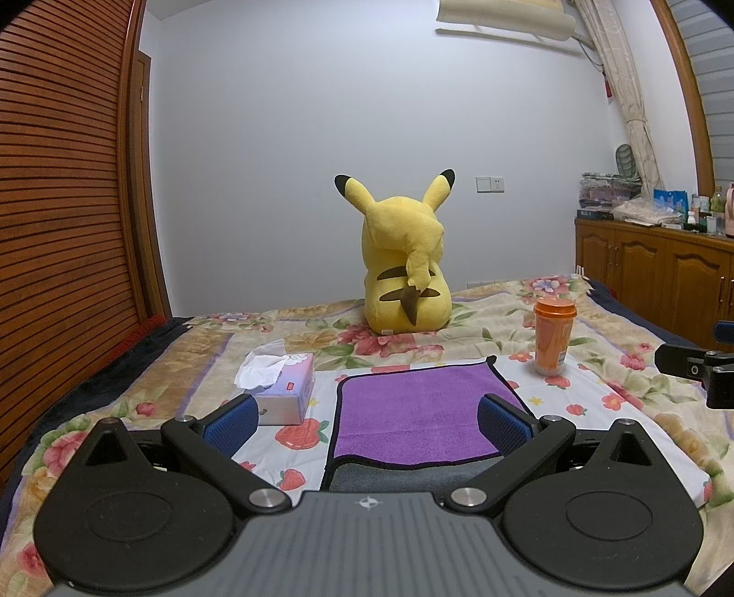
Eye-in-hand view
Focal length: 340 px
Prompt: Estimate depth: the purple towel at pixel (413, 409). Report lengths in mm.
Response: ~523 mm

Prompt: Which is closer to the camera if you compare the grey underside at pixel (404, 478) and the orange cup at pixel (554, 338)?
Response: The grey underside

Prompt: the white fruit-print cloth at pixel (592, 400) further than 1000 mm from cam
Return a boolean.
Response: False

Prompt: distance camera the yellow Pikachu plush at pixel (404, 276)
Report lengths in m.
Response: ~0.872 m

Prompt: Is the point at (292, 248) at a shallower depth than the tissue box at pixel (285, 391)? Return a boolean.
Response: False

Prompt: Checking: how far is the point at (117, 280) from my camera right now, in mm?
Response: ~770 mm

